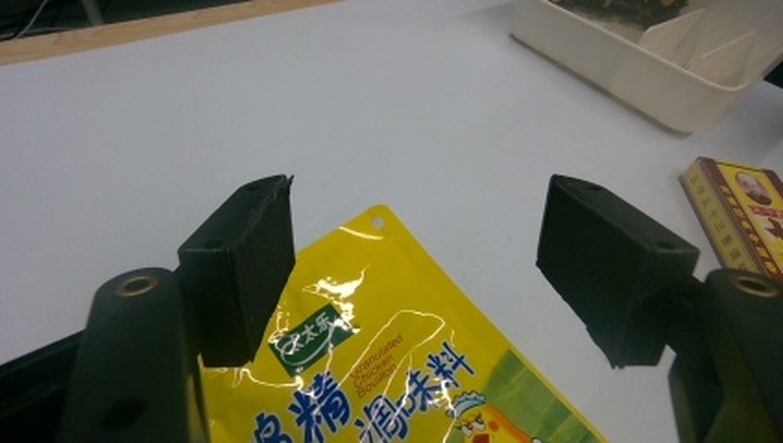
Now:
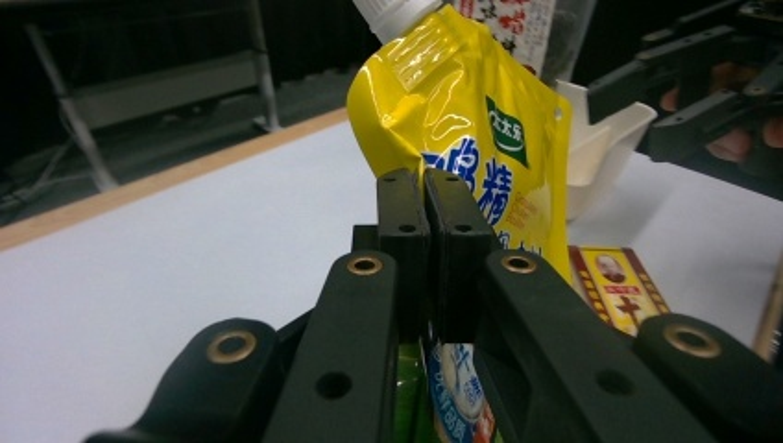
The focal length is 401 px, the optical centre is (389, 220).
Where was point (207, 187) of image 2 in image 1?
[267, 33]
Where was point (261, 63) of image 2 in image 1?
out of view
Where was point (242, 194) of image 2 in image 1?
[310, 48]
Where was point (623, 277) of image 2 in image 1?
[769, 200]
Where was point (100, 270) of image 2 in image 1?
[151, 105]
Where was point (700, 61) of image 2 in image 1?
out of view
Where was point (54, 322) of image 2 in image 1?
[105, 155]
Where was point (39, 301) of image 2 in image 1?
[83, 129]
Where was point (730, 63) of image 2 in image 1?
out of view
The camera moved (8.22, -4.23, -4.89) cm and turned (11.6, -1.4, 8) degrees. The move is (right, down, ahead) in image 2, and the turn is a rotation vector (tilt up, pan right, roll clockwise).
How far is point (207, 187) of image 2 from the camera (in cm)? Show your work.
Same point in image 1: (267, 33)
Lens distortion: small
Without the rotation = (267, 33) rotated by (-11.6, 1.4, -8) degrees = (267, 141)
Shift in x = 267 - 207 = 60 px
Pixels from centre = 267 - 389 = -122 px
Depth = (focal length × move right - pixels from centre × move ahead) / shift = (401 × 8.22 - (-122) × (-4.89)) / 60 = (3296.22 - 596.58) / 60 = 2699.64 / 60 = 45.0 cm
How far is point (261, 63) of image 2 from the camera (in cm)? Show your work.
Same point in image 1: out of view, so can't triangulate
Estimated depth ≈ 172.4 cm
